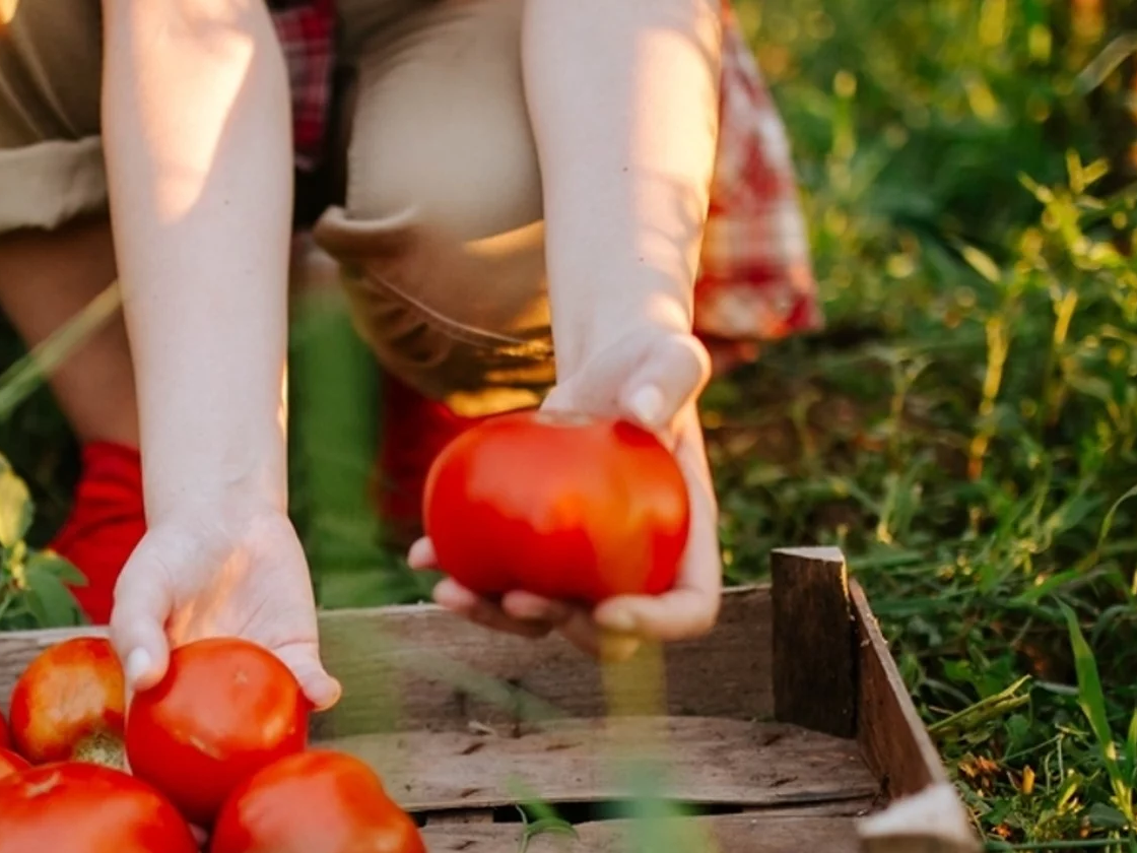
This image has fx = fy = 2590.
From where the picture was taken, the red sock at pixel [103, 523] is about 130.7 cm away.
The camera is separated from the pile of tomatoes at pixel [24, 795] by 92.2 cm.
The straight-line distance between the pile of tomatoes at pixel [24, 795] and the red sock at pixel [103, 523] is 39.8 cm.
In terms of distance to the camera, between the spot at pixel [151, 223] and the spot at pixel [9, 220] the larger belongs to the spot at pixel [9, 220].
